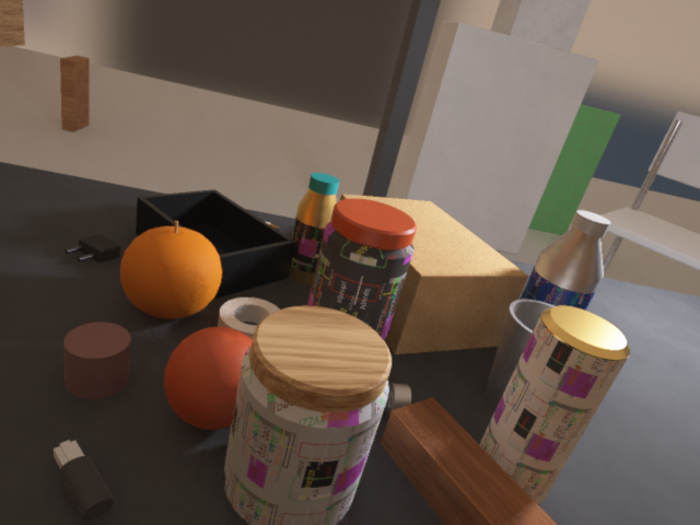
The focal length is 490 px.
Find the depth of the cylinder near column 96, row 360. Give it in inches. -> The cylinder near column 96, row 360 sits about 12.6 in away.
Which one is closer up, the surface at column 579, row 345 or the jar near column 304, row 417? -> The jar near column 304, row 417 is in front.
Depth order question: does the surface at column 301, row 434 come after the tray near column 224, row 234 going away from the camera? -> No
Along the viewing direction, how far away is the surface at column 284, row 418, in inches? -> 9.3 in, roughly.
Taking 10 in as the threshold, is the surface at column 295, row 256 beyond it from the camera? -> Yes
